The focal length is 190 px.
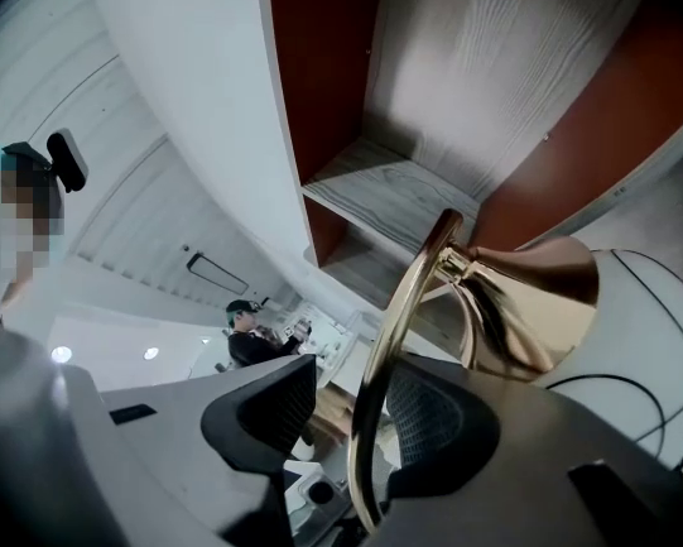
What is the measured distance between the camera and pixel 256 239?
6.359 feet

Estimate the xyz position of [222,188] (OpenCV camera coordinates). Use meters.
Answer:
(-0.836, -0.573, 1.149)

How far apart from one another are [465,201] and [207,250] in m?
2.63

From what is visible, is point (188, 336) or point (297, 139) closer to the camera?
point (297, 139)

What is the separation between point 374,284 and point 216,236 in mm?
2328

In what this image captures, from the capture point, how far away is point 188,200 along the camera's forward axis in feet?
4.98

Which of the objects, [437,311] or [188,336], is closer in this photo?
[437,311]

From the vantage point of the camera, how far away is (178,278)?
1925mm

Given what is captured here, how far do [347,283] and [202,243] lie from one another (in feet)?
7.36

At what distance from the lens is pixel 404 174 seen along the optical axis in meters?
0.22

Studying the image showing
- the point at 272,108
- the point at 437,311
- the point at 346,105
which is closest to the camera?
the point at 346,105

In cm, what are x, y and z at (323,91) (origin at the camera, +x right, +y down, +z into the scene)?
(-2.0, -17.1, 13.6)

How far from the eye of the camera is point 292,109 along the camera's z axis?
0.418 feet

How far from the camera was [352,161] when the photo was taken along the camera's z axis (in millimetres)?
229

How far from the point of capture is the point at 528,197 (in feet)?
0.36

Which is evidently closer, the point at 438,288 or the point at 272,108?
the point at 438,288

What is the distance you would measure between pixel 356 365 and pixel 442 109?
1188mm

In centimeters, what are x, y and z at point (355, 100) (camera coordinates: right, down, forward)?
(1.4, -20.9, 17.9)

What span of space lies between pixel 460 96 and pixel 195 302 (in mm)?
3228

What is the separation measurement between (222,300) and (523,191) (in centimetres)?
360.5

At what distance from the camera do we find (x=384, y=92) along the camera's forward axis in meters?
0.17

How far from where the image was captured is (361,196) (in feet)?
0.69

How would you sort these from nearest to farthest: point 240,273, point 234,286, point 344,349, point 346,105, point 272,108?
point 346,105
point 272,108
point 344,349
point 234,286
point 240,273
